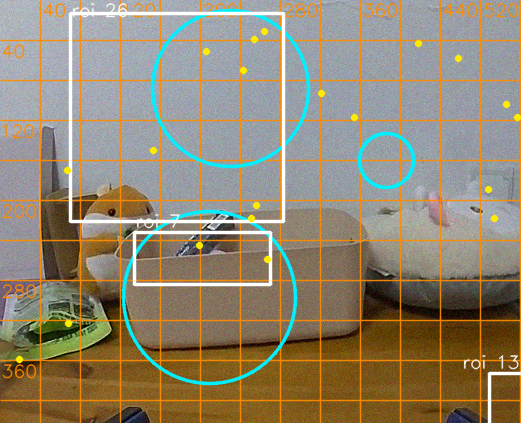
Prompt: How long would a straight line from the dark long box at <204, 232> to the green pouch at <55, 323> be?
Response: 243 mm

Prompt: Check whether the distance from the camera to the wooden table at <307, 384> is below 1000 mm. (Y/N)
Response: Y

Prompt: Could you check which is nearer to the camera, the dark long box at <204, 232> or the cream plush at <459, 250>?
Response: The cream plush

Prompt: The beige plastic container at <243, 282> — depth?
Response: 494 mm

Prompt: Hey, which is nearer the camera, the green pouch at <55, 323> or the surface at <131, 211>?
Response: The green pouch at <55, 323>

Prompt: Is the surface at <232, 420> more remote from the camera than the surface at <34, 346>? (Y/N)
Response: N

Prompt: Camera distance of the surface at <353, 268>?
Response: 504 mm

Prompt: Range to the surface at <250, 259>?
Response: 486 mm

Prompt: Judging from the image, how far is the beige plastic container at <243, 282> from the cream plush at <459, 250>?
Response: 254 mm

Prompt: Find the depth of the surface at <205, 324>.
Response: 509 mm

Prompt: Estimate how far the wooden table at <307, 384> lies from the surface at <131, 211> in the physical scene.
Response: 375 mm

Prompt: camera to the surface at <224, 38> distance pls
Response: 799 mm

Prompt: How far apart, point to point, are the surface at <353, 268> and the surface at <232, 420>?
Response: 216 mm

